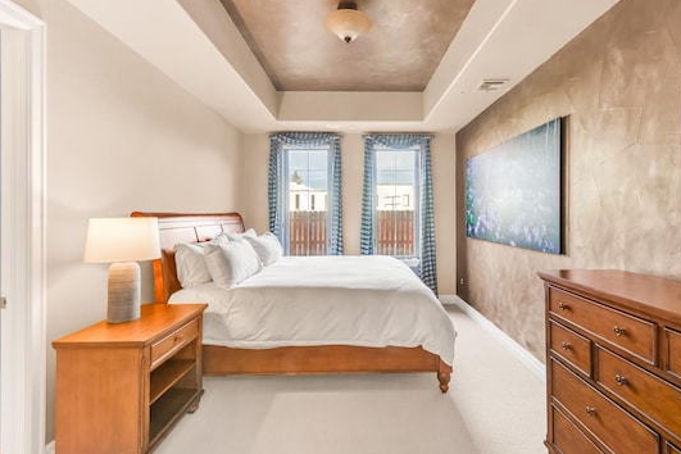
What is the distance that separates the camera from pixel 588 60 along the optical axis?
217 centimetres

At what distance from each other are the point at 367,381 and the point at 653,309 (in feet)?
6.88

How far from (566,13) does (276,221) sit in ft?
13.6

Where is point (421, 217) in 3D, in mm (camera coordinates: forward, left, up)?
(5200, -1255, 157)

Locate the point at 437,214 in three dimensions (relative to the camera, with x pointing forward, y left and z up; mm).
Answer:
(5204, -1517, 196)

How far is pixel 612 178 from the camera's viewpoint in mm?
2021

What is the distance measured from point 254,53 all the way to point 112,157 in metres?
1.79

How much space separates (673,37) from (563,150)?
0.96m

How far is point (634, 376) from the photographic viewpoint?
4.17 ft

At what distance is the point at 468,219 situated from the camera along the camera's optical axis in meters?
4.58

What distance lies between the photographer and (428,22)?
109 inches

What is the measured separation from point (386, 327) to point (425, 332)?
29 centimetres

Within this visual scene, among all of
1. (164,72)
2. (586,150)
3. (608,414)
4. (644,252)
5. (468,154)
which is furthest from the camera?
(468,154)

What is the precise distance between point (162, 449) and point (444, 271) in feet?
13.6

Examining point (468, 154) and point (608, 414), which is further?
point (468, 154)

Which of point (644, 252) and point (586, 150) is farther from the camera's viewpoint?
point (586, 150)

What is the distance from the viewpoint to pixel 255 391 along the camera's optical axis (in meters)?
2.73

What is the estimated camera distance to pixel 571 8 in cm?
191

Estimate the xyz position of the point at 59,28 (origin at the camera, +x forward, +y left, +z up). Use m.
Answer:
(1.96, 1.57, 1.12)

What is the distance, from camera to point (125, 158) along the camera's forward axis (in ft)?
8.44

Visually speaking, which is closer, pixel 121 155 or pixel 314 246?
pixel 121 155

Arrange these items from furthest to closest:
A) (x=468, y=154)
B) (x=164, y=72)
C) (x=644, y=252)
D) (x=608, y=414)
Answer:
(x=468, y=154) > (x=164, y=72) > (x=644, y=252) > (x=608, y=414)

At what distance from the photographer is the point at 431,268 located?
202 inches
